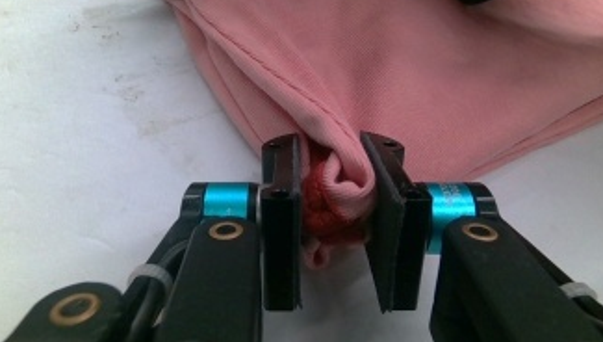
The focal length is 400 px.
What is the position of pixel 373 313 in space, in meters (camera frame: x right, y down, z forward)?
(0.018, 0.035, 0.099)

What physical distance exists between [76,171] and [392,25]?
0.12m

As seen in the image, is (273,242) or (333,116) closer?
(273,242)

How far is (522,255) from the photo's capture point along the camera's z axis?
0.212 ft

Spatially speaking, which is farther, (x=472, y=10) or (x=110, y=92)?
(x=472, y=10)

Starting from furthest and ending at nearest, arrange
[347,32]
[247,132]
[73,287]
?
1. [347,32]
2. [247,132]
3. [73,287]

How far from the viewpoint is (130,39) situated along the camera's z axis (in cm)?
14.9

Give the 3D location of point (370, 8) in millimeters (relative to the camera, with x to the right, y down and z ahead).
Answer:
(26, -61, 150)

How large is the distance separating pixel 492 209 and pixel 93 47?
0.462ft

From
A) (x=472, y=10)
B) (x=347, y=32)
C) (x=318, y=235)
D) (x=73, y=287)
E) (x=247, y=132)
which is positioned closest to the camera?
(x=73, y=287)

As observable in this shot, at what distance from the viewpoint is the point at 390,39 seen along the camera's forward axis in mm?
142

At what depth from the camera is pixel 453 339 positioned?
0.233ft

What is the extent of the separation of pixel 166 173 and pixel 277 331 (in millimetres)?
54

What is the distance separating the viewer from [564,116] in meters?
0.14

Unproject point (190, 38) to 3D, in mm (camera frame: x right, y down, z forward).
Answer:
(-40, -48, 143)

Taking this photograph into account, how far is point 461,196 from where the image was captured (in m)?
0.08

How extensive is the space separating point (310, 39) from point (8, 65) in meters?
0.10

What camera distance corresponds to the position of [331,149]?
0.313 feet

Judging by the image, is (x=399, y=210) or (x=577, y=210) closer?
(x=399, y=210)

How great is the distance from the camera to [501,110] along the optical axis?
126 mm

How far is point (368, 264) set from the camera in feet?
0.31

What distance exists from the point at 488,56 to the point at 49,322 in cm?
15.3

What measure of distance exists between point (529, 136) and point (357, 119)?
0.06 m
